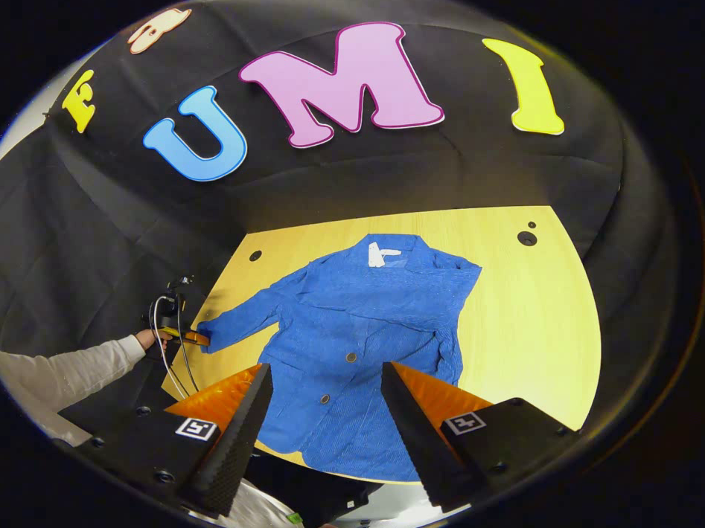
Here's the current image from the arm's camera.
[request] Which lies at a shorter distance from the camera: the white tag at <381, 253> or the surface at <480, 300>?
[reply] The surface at <480, 300>.
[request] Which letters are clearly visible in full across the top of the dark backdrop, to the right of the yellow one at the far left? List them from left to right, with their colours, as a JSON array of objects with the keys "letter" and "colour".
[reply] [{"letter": "U", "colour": "blue"}, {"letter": "M", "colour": "pink"}, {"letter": "I", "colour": "yellow"}]
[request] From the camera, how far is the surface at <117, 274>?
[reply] 67.8 cm.
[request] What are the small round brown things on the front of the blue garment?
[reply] Buttons
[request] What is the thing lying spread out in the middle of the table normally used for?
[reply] Wearing on the upper body
